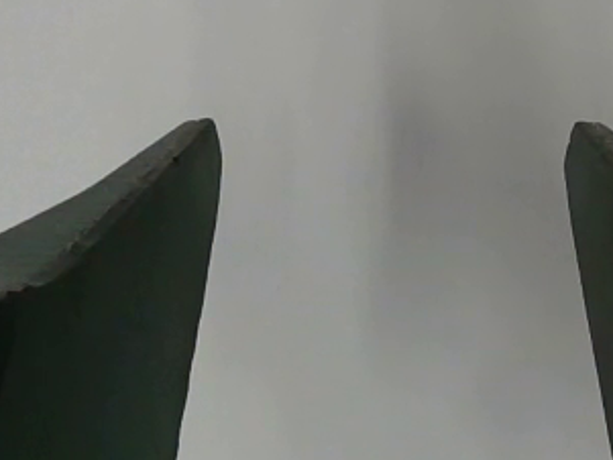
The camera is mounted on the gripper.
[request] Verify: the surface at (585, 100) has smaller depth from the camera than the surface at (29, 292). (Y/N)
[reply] N
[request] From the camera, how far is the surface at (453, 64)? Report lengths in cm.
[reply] 21.3 cm
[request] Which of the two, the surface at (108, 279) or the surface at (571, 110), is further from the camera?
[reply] the surface at (571, 110)
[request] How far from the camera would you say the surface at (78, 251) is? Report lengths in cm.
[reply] 8.7 cm
